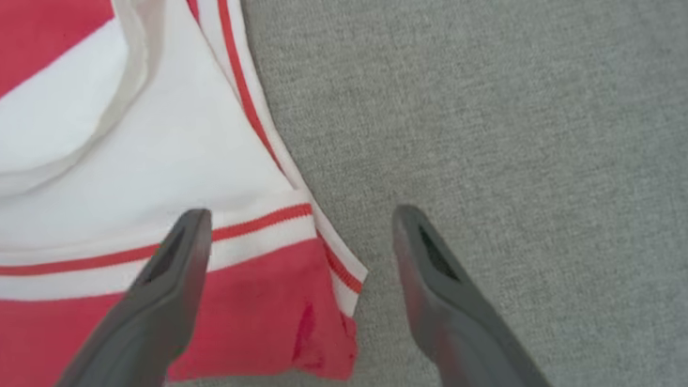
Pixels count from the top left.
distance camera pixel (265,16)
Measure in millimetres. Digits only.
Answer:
161
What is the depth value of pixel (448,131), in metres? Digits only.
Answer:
0.151
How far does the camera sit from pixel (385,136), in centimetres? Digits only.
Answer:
15.2
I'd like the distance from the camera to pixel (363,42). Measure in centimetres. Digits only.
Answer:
15.7
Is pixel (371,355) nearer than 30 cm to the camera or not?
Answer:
yes
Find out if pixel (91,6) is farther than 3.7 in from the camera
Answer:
yes
